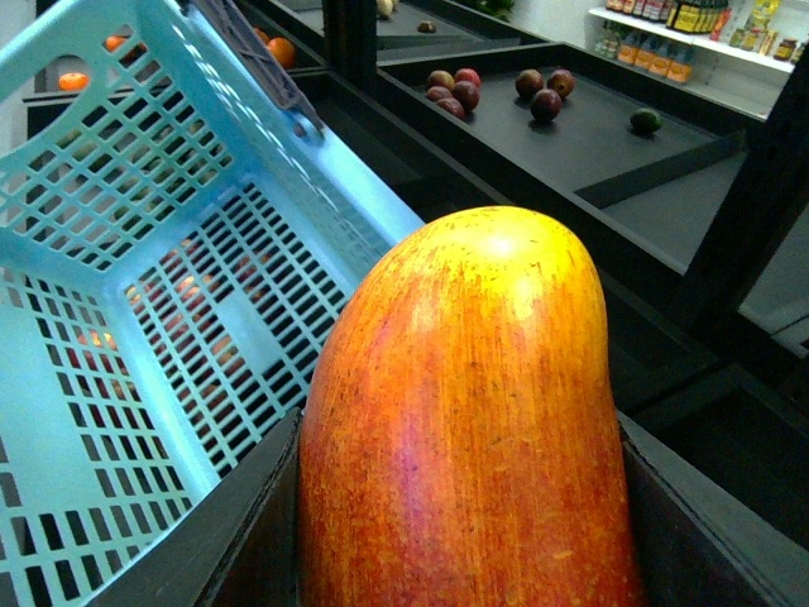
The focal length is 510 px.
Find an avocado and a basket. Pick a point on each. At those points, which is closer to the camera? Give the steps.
Avocado: at (645, 120), depth ≈ 129.4 cm
Basket: at (114, 201), depth ≈ 48.1 cm
Depths: 48.1 < 129.4
Closer to the camera: basket
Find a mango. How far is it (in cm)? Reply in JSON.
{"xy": [468, 417], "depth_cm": 7.1}
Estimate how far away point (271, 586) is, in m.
0.077
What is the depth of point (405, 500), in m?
0.070
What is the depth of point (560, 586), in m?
0.067
